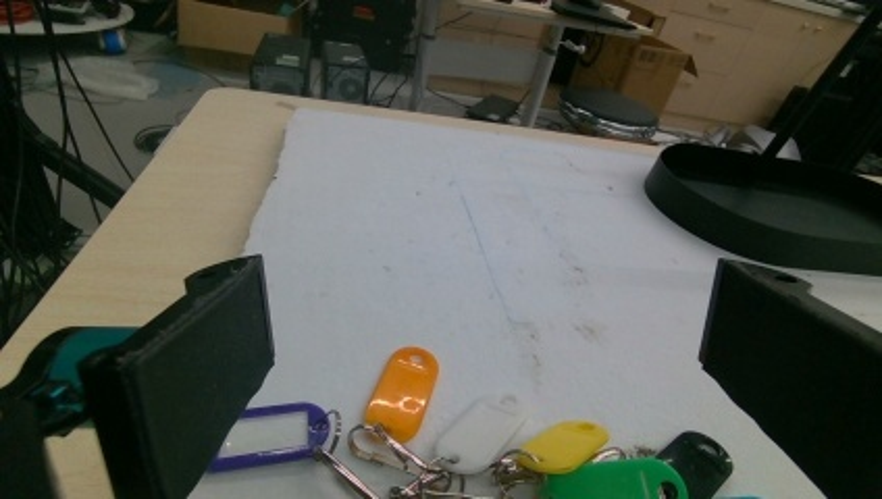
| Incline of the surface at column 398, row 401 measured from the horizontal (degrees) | 4 deg |
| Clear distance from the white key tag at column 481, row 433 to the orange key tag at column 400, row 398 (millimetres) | 10 mm |
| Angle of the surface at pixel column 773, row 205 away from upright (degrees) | 89 deg |
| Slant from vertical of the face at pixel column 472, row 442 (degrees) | 71 deg |
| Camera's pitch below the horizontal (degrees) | 35 deg |
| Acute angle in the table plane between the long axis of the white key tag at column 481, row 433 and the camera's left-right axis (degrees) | 52 deg |
